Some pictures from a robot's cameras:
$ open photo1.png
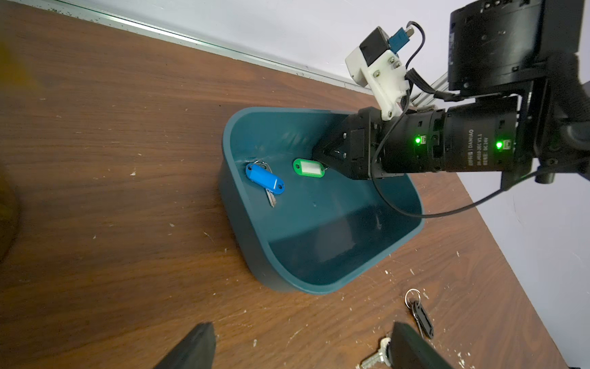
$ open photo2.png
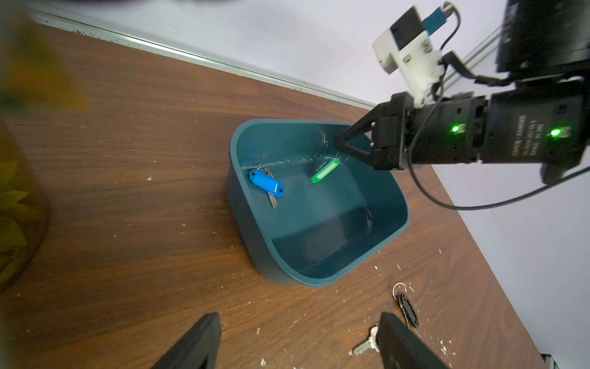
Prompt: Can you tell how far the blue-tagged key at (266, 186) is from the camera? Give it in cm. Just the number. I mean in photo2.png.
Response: 26.0

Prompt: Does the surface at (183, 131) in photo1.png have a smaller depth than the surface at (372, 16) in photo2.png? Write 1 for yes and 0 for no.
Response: 1

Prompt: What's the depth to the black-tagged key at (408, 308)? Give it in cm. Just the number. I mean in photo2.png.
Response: 30.8

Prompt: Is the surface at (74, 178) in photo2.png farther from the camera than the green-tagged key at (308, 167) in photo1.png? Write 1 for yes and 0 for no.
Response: 0

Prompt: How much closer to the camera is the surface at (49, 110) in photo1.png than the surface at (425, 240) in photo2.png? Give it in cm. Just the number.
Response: 24.0

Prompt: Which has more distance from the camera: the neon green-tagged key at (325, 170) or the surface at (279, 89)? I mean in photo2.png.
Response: surface at (279, 89)

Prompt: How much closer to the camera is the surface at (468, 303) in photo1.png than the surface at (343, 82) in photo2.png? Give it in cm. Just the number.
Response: 11.4

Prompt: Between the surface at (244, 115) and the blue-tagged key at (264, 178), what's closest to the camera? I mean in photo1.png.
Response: surface at (244, 115)

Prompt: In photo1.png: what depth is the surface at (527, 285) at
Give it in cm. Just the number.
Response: 55.0

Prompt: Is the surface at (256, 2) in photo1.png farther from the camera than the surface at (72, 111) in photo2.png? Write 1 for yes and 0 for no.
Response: 1

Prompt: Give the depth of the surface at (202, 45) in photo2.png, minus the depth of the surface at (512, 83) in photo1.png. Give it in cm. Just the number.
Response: 15.8

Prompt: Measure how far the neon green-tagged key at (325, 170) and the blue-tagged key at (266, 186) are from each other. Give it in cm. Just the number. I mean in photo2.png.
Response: 10.3

